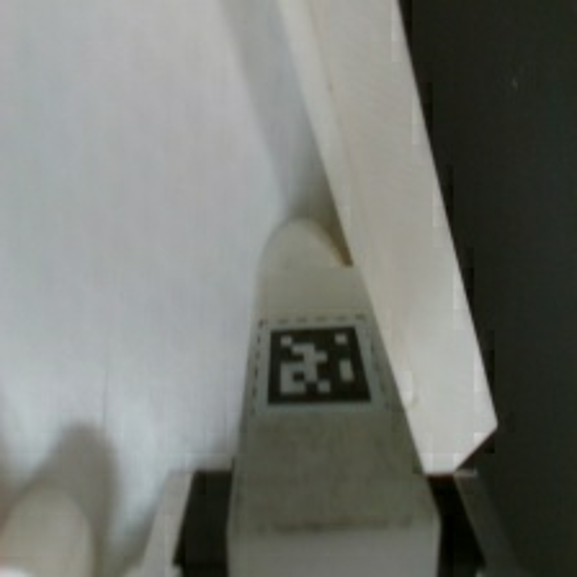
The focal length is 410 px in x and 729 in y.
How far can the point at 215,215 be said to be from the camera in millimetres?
139

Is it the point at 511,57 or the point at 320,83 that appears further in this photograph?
the point at 511,57

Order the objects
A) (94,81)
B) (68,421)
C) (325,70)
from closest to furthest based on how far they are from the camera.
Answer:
(325,70) < (94,81) < (68,421)

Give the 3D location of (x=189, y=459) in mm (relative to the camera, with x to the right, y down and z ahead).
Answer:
(-40, 38, 156)

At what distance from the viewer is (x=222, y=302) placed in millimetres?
145

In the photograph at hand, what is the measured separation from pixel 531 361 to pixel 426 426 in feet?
0.20

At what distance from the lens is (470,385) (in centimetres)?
12.9

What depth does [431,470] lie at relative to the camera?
5.27 inches

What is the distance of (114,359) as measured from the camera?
5.78 inches

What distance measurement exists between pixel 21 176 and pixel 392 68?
11.8 centimetres

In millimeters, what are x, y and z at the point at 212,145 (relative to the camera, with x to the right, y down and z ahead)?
(-27, -26, 135)

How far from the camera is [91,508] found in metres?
0.16

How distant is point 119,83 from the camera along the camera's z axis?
0.13m

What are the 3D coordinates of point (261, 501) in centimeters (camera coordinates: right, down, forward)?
(-0.4, 1.7, 5.7)

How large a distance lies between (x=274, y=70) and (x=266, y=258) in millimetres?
35

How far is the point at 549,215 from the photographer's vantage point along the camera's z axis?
0.15m

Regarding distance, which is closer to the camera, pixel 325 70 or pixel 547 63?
pixel 325 70

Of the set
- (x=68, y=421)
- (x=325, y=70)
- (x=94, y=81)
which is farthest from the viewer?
(x=68, y=421)

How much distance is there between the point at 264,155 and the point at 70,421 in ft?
0.30

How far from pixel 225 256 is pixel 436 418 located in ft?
0.25

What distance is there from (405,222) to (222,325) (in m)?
0.07

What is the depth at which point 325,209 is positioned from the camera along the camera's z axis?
0.461 feet
